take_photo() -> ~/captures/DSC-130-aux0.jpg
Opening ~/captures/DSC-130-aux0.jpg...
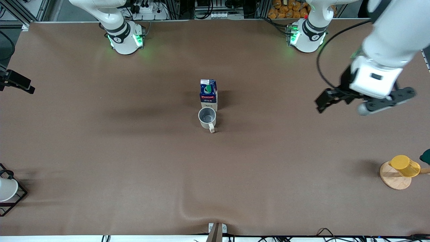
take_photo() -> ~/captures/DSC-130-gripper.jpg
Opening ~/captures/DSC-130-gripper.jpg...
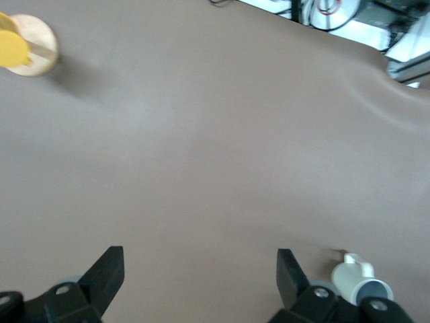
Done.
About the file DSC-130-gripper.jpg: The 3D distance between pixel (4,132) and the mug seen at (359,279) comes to 84.7 cm.
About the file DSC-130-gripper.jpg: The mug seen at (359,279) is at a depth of 54.3 cm.
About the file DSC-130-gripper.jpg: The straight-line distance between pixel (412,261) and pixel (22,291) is 93.8 cm.
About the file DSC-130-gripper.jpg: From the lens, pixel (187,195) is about 60.7 cm away.
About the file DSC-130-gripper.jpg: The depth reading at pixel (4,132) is 58.7 cm.
